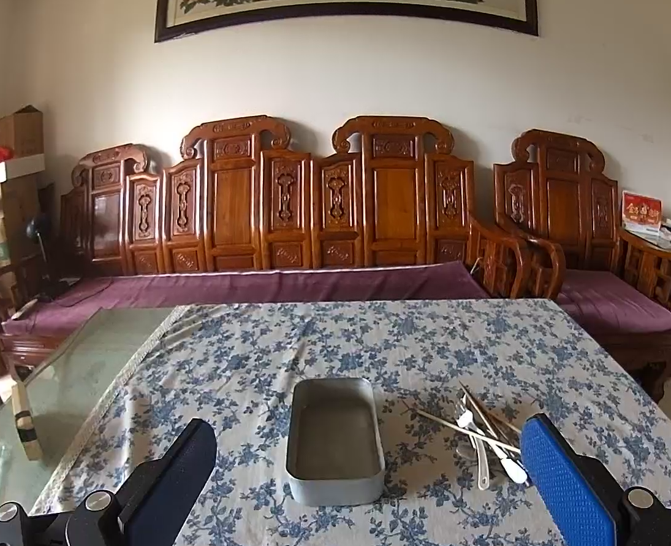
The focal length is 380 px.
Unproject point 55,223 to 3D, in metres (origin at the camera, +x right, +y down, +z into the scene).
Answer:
(-1.579, -0.323, 1.682)

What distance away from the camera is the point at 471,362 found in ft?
2.297

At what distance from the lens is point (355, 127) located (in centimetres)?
154.3

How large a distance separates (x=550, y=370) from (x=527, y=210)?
111.7cm

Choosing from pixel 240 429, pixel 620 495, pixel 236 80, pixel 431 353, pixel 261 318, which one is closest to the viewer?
pixel 620 495

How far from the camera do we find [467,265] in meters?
1.554

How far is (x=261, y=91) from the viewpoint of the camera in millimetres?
1550

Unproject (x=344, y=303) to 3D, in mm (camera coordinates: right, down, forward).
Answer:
(24, 81, 982)

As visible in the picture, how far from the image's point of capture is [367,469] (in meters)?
0.461

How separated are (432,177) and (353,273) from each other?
54.6 cm

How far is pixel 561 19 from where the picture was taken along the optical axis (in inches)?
51.61

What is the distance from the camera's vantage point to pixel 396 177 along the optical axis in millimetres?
1570

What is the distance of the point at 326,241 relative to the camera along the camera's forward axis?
5.297 ft

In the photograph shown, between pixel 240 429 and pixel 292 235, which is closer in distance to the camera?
pixel 240 429

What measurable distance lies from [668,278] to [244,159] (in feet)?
6.267

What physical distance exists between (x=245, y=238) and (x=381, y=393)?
1.173 m

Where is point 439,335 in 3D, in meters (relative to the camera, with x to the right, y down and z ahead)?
(0.229, 0.136, 0.806)

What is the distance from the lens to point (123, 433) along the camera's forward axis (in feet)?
1.714

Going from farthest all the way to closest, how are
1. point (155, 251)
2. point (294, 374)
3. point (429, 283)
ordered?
point (155, 251) → point (429, 283) → point (294, 374)

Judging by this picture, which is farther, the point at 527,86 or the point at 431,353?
the point at 527,86

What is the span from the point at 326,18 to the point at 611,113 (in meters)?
1.470

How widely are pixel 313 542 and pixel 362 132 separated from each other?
4.945 ft

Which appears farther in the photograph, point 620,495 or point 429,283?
point 429,283
